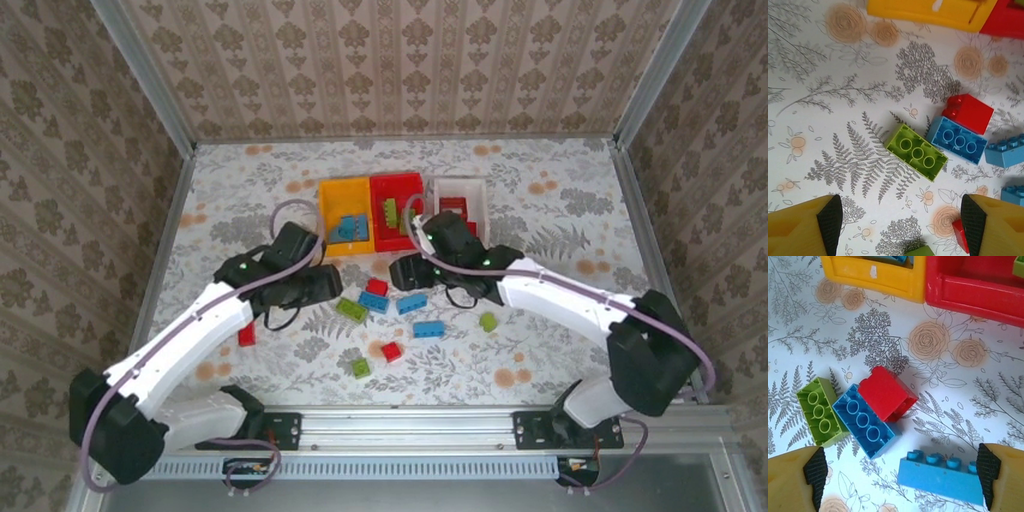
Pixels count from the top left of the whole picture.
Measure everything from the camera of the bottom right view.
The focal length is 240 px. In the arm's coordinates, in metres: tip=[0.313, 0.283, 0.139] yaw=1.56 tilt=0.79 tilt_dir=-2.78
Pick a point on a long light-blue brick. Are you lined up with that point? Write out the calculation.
Long light-blue brick: pixel (943, 481)
Going straight down, the gripper lands at: (950, 443)
Offset right in the picture ~ -0.003 m
Offset up in the picture ~ -0.025 m
Picture right, in the arm's axes = (cos(yaw), sin(yaw)) = (cos(1.56), sin(1.56)) = (0.011, 1.000)
Picture up, in the arm's axes = (-sin(yaw), cos(yaw)) = (-1.000, 0.011)
Move = offset right * picture right + offset up * picture up = -0.003 * (0.011, 1.000) + (-0.025) * (-1.000, 0.011) = (0.025, -0.003) m
Goal = tip + move = (0.313, 0.283) + (0.025, -0.003) = (0.338, 0.280) m
Length of the move = sqrt(0.025**2 + (-0.003)**2) = 0.025 m
Lined up (within 0.02 m)? 0.025 >= 0.02, so no
